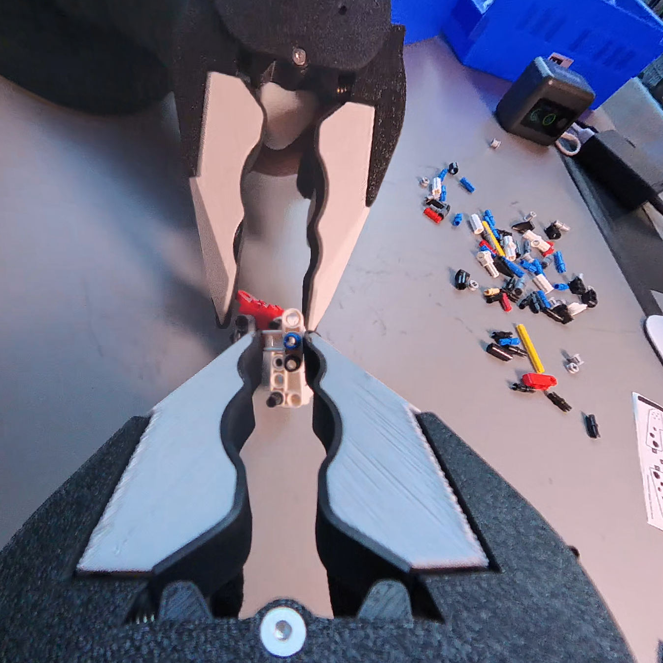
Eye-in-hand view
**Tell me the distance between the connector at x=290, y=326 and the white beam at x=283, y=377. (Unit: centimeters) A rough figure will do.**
2cm.

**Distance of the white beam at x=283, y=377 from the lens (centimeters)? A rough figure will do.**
15cm.

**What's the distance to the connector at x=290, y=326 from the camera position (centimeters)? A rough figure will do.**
14cm.

